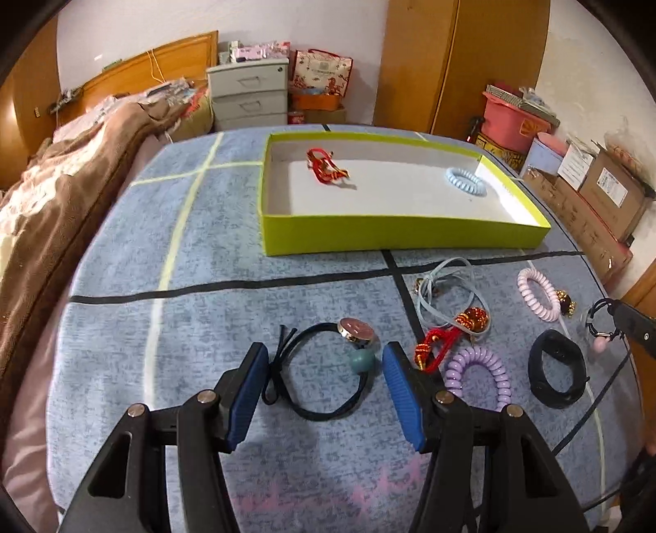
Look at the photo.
Input: How far does pixel (402,146) lie from the point of view of this shot in cm?
Output: approx. 25.1 cm
Input: Note to self: check how much farther pixel (288,175) is from the camera than pixel (279,319). Use cm.
Output: approx. 9.1 cm
Input: closer to camera: pixel (146,125) or pixel (281,233)?
Output: pixel (281,233)
